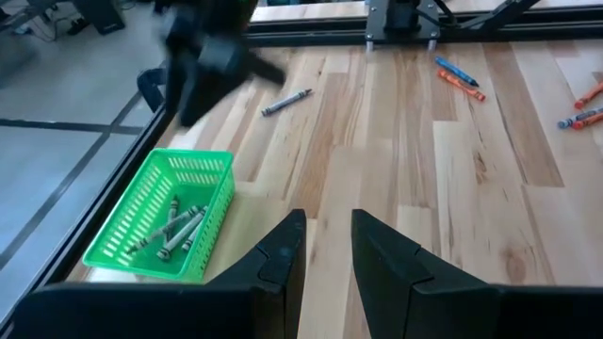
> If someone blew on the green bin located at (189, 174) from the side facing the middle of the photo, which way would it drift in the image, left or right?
left
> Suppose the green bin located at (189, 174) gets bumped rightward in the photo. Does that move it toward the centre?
yes
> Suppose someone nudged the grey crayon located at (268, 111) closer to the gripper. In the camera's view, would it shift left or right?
right
